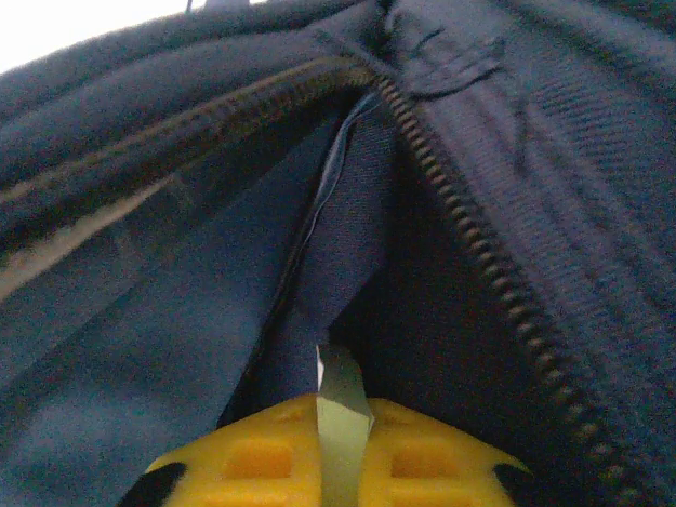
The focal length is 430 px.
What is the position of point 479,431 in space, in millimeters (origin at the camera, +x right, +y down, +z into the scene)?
(25, 31, 74)

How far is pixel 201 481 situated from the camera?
6.0cm

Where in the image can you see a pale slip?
(342,383)

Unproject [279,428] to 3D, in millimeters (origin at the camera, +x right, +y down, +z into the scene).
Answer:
(-10, 31, 76)

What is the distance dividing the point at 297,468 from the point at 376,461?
0.012 metres

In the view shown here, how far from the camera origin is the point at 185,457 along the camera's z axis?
0.065m

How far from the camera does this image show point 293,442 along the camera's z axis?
0.231 ft

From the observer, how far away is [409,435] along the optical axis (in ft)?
0.238

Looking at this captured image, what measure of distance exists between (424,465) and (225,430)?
35mm

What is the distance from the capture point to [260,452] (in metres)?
0.071

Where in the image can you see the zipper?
(486, 264)

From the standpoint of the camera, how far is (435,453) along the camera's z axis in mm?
70

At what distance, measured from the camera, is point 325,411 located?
0.073 metres

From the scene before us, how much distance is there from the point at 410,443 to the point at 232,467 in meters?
0.029

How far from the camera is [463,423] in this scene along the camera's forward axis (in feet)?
0.249
